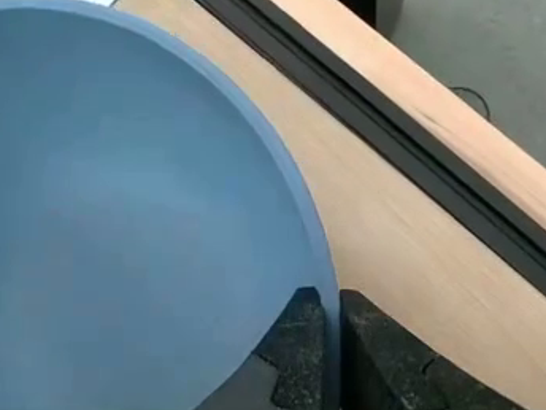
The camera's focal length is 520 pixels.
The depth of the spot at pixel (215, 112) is 13 centimeters.
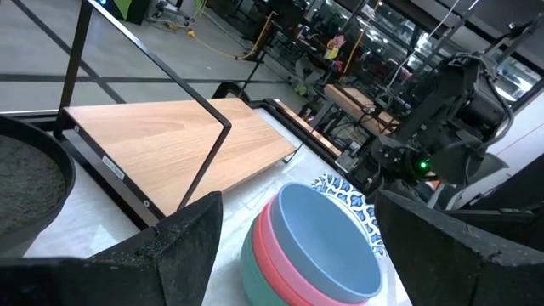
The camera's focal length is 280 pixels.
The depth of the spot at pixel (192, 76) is 208 centimeters.
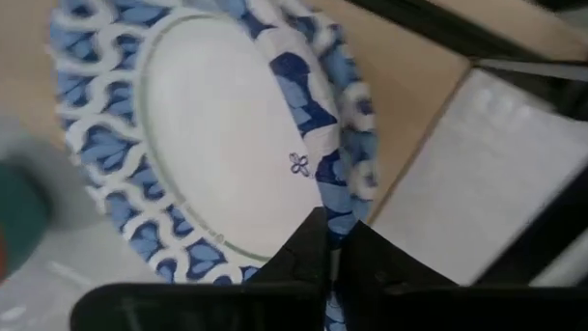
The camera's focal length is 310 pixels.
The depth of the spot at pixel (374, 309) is 6 centimeters.
